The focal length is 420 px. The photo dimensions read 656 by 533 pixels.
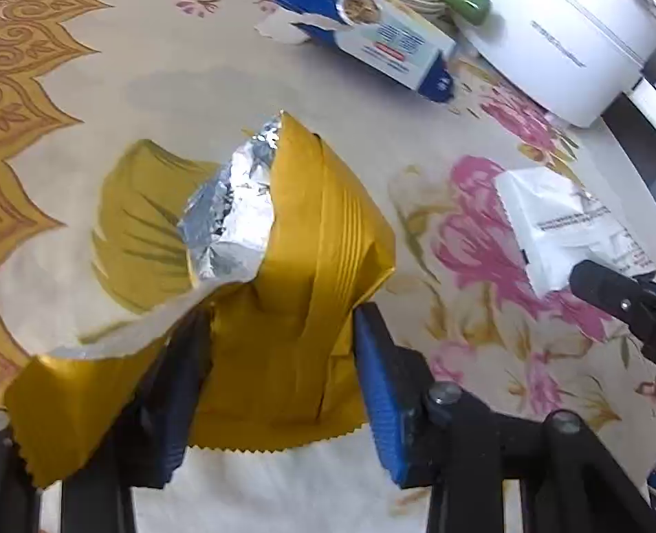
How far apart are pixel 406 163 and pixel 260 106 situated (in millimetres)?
91

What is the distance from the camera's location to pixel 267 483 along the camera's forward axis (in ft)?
0.42

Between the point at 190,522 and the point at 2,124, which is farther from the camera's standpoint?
the point at 2,124

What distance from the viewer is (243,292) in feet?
0.34

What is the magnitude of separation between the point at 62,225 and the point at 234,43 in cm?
16.9

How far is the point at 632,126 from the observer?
0.54 metres

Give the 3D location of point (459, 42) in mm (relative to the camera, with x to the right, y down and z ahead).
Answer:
(145, -228, 385)

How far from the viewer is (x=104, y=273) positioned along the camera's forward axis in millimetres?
140

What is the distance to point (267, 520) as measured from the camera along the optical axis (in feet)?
0.40

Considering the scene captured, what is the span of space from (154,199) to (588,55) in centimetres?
38.2

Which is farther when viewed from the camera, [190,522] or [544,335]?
[544,335]

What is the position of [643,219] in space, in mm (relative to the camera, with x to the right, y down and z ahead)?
(355, -37, 373)

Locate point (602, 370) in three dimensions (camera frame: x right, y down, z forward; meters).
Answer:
(0.175, 0.071, 0.222)

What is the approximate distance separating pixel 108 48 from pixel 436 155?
0.21 metres

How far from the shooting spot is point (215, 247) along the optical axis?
0.11 metres

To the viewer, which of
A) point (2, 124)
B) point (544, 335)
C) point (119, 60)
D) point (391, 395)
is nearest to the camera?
point (391, 395)

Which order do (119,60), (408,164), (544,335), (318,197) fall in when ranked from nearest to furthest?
(318,197), (119,60), (544,335), (408,164)

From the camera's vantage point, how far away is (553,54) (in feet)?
1.03

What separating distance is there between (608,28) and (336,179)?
353 mm

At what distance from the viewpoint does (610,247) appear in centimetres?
17.5

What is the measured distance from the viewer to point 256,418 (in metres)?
0.11

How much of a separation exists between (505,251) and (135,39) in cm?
25.7
